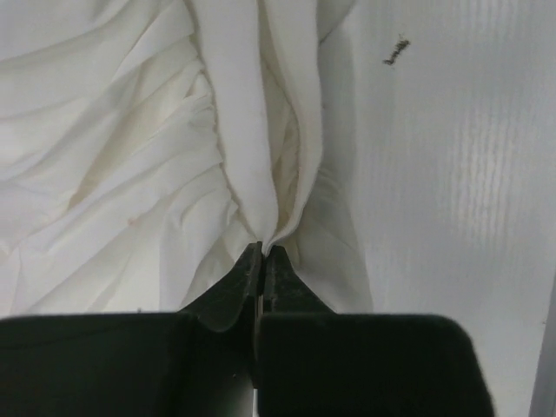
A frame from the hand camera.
farther from viewpoint the spot at pixel (x=318, y=382) vs the spot at pixel (x=449, y=186)	spot at pixel (x=449, y=186)
spatial distance the spot at pixel (x=180, y=195) to the spot at pixel (x=318, y=382) (centimeters)	14.7
the spot at pixel (x=74, y=116) depth (from camera) (centimeters)	16.1
depth offset the spot at pixel (x=7, y=220) relative to the spot at pixel (x=64, y=23) (centimeters)	4.3
measured depth of the spot at pixel (x=261, y=112) (centimeters)	14.5
lens-to-spot at pixel (x=180, y=195) distance (centimeters)	16.5
